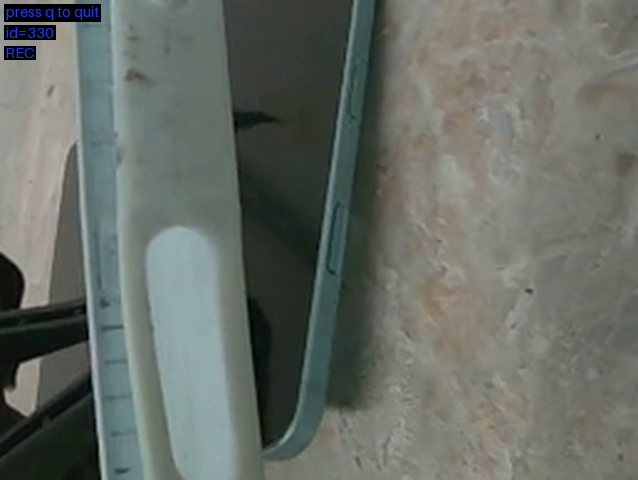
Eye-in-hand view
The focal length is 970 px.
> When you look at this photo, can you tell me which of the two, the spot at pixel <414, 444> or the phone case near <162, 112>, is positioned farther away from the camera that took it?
spot at pixel <414, 444>
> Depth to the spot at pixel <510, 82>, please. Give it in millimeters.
210
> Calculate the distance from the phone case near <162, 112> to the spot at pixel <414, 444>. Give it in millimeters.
145
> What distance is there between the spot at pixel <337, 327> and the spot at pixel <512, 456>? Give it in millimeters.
68
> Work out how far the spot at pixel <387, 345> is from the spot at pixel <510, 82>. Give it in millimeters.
65
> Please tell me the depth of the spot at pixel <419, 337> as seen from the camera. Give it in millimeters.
219
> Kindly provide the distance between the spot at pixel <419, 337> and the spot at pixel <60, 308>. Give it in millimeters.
89
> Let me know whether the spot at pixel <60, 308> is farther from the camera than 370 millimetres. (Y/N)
N
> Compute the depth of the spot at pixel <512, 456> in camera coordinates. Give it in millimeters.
188
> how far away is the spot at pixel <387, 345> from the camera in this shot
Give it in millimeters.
228
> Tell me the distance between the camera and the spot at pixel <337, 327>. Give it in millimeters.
246
